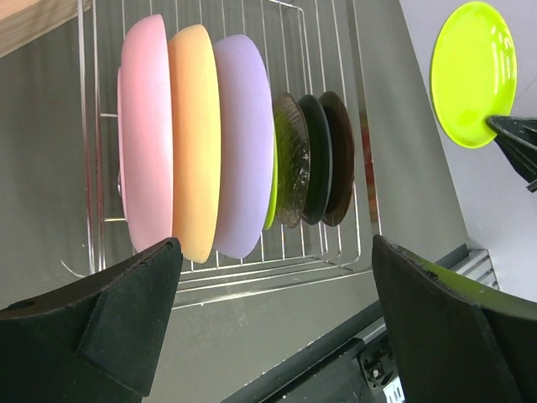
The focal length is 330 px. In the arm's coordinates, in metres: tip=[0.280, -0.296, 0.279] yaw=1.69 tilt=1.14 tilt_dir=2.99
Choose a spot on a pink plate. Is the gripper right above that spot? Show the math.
Pink plate: at (146, 144)
Going straight down, the gripper lands at: (203, 252)
Offset right in the image ~ -0.049 m
Offset up in the image ~ 0.059 m
Image right, in the arm's axes = (cos(yaw), sin(yaw)) = (cos(1.69), sin(1.69)) = (-0.119, 0.993)
Image up, in the arm's axes = (-sin(yaw), cos(yaw)) = (-0.993, -0.119)
Move = offset right * image right + offset up * image up = -0.049 * (-0.119, 0.993) + 0.059 * (-0.993, -0.119) = (-0.053, -0.056) m
Goal = tip + move = (0.280, -0.296) + (-0.053, -0.056) = (0.227, -0.352) m
Distance to move = sqrt((-0.053)**2 + (-0.056)**2) = 0.077 m
Lined up (within 0.02 m)? 0.077 >= 0.02, so no
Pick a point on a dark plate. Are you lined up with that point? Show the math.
Dark plate: at (320, 186)
Going straight down, the gripper lands at: (203, 252)
Offset right in the image ~ 0.127 m
Offset up in the image ~ 0.070 m
Image right, in the arm's axes = (cos(yaw), sin(yaw)) = (cos(1.69), sin(1.69)) = (-0.119, 0.993)
Image up, in the arm's axes = (-sin(yaw), cos(yaw)) = (-0.993, -0.119)
Move = offset right * image right + offset up * image up = 0.127 * (-0.119, 0.993) + 0.070 * (-0.993, -0.119) = (-0.085, 0.118) m
Goal = tip + move = (0.280, -0.296) + (-0.085, 0.118) = (0.195, -0.178) m
Distance to move = sqrt((-0.085)**2 + 0.118**2) = 0.145 m
Lined up (within 0.02 m)? 0.145 >= 0.02, so no
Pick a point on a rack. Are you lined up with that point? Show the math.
Rack: at (304, 59)
Going straight down, the gripper lands at: (203, 252)
Offset right in the image ~ 0.194 m
Offset up in the image ~ 0.308 m
Image right, in the arm's axes = (cos(yaw), sin(yaw)) = (cos(1.69), sin(1.69)) = (-0.119, 0.993)
Image up, in the arm's axes = (-sin(yaw), cos(yaw)) = (-0.993, -0.119)
Move = offset right * image right + offset up * image up = 0.194 * (-0.119, 0.993) + 0.308 * (-0.993, -0.119) = (-0.329, 0.156) m
Goal = tip + move = (0.280, -0.296) + (-0.329, 0.156) = (-0.049, -0.140) m
Distance to move = sqrt((-0.329)**2 + 0.156**2) = 0.364 m
Lined up (within 0.02 m)? 0.364 >= 0.02, so no
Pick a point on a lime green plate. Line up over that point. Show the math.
Lime green plate: at (474, 56)
Going straight down, the gripper lands at: (203, 252)
Offset right in the image ~ 0.277 m
Offset up in the image ~ 0.218 m
Image right, in the arm's axes = (cos(yaw), sin(yaw)) = (cos(1.69), sin(1.69)) = (-0.119, 0.993)
Image up, in the arm's axes = (-sin(yaw), cos(yaw)) = (-0.993, -0.119)
Move = offset right * image right + offset up * image up = 0.277 * (-0.119, 0.993) + 0.218 * (-0.993, -0.119) = (-0.249, 0.249) m
Goal = tip + move = (0.280, -0.296) + (-0.249, 0.249) = (0.031, -0.047) m
Distance to move = sqrt((-0.249)**2 + 0.249**2) = 0.352 m
Lined up already (within 0.02 m)? 0.352 >= 0.02, so no
